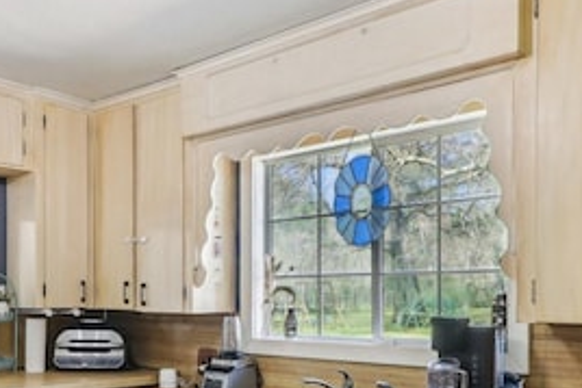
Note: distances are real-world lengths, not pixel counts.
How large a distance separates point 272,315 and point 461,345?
118 centimetres

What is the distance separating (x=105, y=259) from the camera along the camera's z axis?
11.4 ft

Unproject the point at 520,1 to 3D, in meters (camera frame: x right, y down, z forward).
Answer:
(0.67, -0.56, 2.24)

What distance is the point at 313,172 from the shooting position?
10.3 ft

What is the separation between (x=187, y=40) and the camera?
2.91 metres

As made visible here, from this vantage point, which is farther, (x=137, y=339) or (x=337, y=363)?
(x=137, y=339)

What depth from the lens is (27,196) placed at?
3380 millimetres

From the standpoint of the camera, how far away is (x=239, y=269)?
3.21 meters

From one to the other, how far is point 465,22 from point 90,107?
2.10 m

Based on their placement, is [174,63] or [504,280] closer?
[504,280]

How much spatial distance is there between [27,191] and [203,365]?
1270mm

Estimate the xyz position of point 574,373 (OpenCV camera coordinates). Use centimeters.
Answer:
(90, 59, 222)

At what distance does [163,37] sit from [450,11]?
1.15 metres

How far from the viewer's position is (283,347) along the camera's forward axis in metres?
2.97

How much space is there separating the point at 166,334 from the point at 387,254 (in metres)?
1.33

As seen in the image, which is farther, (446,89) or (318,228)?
(318,228)

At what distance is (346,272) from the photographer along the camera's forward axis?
2942mm

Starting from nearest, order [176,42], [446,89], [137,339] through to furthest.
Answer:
[446,89] < [176,42] < [137,339]

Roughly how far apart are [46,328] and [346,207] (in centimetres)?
180

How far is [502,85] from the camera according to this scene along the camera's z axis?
2.30m

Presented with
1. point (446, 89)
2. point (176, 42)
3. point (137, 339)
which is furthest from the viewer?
point (137, 339)

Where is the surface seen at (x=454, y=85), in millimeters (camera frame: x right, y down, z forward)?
(530, -343, 2408)

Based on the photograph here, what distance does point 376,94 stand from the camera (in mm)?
2552
